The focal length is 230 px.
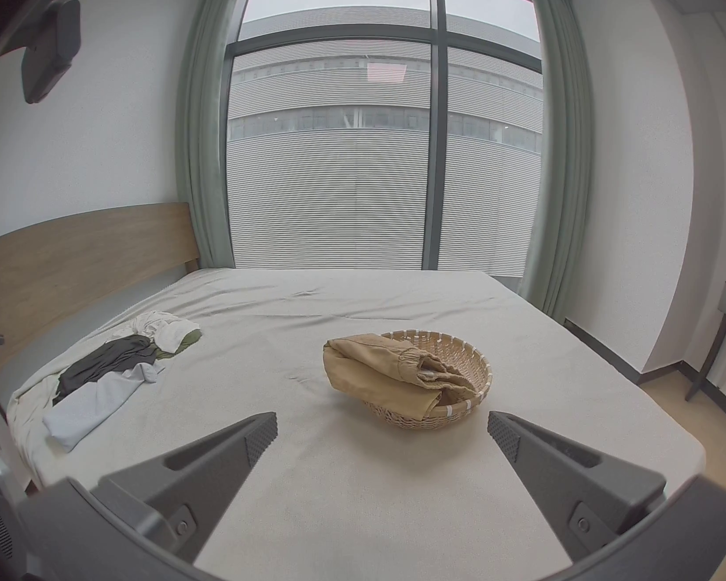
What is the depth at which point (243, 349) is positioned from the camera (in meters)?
0.597

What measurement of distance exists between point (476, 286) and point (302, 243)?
1.117m

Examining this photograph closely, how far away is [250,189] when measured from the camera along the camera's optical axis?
1415 mm

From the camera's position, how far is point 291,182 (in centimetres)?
140.2

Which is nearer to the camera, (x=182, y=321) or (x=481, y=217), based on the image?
(x=182, y=321)

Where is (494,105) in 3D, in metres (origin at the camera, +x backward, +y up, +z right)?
(-1.101, 1.216, 0.827)

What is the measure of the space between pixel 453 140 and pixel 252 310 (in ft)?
4.721

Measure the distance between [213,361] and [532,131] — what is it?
2070 mm

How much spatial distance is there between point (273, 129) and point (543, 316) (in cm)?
184.2

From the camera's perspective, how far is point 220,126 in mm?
1220

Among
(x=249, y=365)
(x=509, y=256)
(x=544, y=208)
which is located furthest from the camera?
(x=509, y=256)

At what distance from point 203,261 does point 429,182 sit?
1.613 metres

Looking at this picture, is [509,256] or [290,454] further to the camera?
[509,256]

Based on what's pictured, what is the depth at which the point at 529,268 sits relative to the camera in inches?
50.83

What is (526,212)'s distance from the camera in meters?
1.278

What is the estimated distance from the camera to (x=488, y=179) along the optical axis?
4.095 feet

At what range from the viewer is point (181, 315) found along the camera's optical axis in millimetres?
777

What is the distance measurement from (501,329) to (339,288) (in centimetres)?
70.6

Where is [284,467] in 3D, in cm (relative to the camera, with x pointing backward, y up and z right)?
(-29.3, -27.4, -12.8)

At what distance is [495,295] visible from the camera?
3.217ft

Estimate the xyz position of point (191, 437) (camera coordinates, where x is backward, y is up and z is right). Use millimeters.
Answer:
(-325, -269, -330)

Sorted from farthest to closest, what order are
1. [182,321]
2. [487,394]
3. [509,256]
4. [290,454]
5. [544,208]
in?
[509,256]
[544,208]
[182,321]
[487,394]
[290,454]

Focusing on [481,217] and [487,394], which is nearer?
[487,394]
